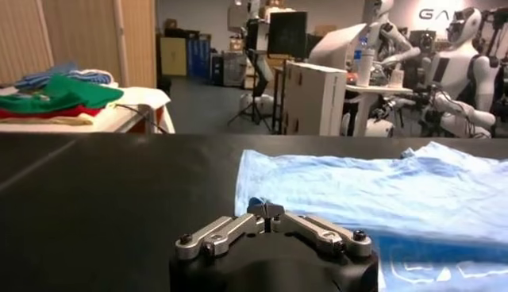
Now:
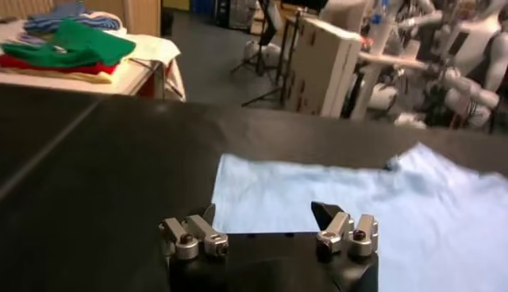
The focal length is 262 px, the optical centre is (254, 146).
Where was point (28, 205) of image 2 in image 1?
out of view
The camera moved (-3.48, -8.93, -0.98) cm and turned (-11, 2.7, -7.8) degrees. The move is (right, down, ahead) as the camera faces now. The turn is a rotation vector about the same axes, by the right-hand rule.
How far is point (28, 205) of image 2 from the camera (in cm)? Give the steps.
Same point in image 1: out of view, so can't triangulate
Estimated depth ≈ 30.1 cm
